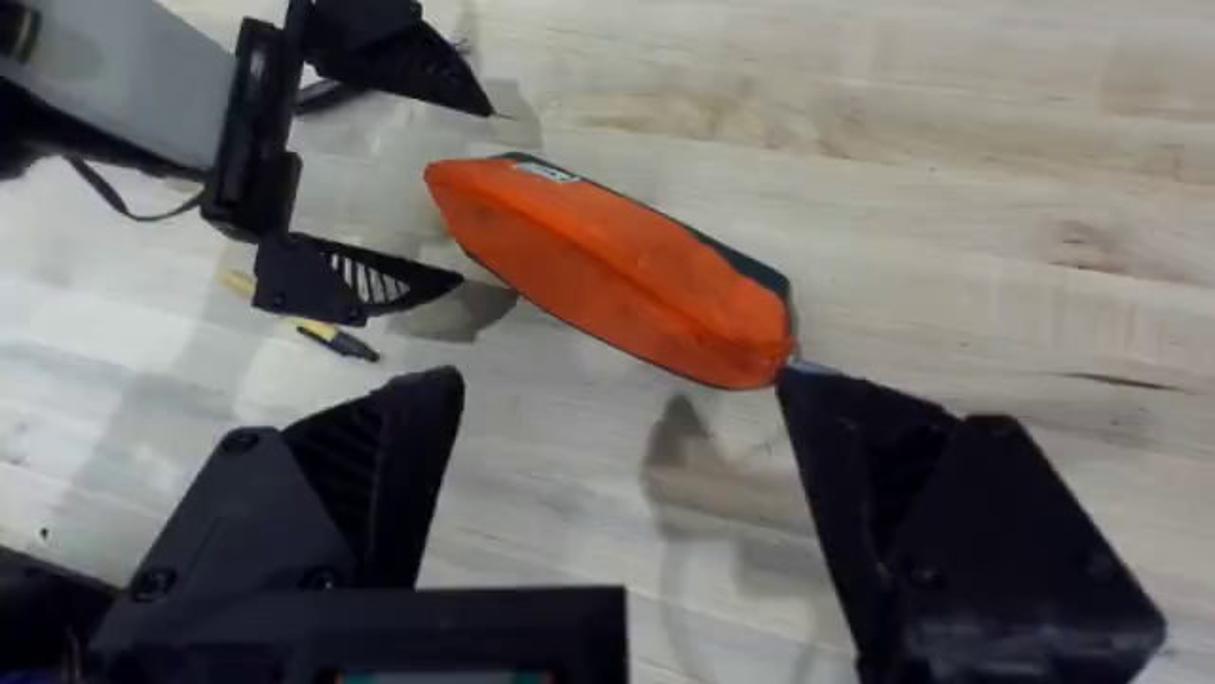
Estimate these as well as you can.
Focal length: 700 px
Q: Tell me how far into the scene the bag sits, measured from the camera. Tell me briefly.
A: The camera sees the bag at a depth of 0.352m.
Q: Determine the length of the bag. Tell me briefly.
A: The maximum extent of the bag is roughly 0.224m.
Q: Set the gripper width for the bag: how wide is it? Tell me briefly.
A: The span of the bag from edge to edge is 0.083m.
